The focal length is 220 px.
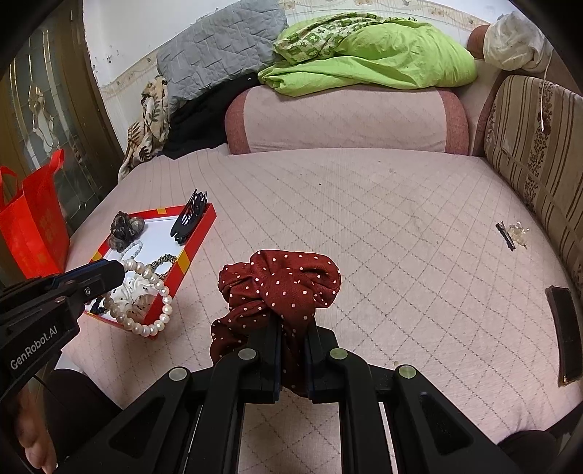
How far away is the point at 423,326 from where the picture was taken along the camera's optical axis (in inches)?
7.93

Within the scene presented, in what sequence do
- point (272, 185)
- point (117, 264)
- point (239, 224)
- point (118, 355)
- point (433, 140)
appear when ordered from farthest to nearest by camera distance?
point (433, 140) > point (272, 185) > point (239, 224) > point (118, 355) > point (117, 264)

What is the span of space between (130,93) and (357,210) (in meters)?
1.35

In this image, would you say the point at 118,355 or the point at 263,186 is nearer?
the point at 118,355

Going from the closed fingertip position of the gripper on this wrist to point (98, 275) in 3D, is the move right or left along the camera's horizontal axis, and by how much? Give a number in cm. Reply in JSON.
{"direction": "left", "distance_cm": 12.0}

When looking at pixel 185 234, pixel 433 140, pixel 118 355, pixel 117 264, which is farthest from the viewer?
pixel 433 140

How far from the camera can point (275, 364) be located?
0.241 ft

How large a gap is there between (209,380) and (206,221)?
13.47 inches

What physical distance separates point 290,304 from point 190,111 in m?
0.88

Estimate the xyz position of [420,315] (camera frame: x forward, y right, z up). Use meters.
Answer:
(0.211, 0.147, -0.071)

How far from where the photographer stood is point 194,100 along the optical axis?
2.171 ft

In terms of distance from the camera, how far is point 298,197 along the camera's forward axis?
0.41 m

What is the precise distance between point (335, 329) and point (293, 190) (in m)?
0.29

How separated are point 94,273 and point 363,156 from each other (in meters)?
0.56

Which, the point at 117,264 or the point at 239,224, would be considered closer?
the point at 117,264

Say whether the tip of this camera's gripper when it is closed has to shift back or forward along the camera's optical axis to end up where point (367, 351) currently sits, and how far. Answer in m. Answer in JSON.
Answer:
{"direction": "forward", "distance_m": 0.069}

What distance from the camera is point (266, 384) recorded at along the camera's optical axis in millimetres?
66

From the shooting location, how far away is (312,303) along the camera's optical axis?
3.79 inches

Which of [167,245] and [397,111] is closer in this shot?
[167,245]

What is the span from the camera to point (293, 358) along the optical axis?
0.307ft

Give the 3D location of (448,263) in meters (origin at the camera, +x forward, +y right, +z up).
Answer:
(0.247, 0.218, -0.016)

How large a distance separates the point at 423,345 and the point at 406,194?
27.7cm

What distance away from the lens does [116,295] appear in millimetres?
244

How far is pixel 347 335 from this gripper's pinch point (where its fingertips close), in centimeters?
11.7

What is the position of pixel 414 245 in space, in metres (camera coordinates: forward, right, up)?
(0.283, 0.180, 0.009)

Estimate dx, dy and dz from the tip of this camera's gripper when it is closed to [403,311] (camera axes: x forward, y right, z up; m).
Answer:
(0.091, 0.127, -0.030)

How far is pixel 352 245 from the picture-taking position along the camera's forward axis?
0.30 m
